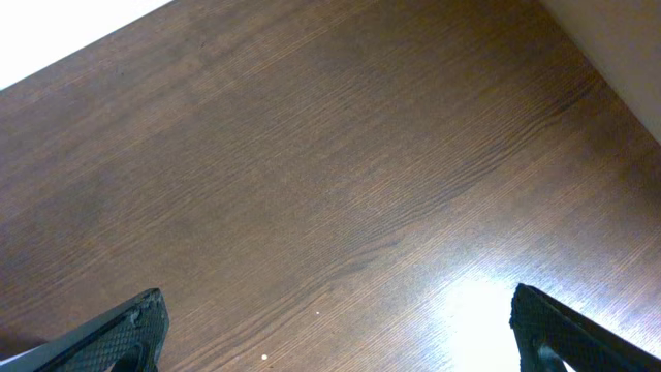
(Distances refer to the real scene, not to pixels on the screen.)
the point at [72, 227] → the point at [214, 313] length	7.5 inches
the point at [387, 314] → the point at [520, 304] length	12.5 inches
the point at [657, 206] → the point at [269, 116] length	20.2 inches
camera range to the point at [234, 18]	17.4 inches
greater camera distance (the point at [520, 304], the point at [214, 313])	the point at [214, 313]
